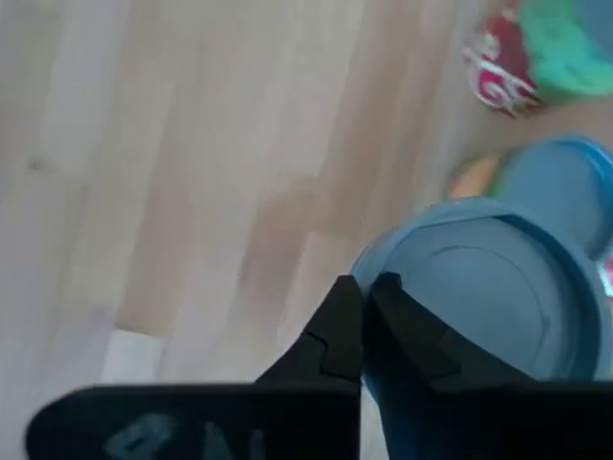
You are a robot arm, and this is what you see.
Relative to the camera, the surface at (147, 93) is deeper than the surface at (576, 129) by 11.2 cm.
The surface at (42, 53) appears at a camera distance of 33.7 cm.
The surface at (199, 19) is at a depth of 35.0 cm.
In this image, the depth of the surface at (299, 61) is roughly 36.2 cm.
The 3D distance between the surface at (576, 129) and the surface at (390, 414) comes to 23.5 cm.
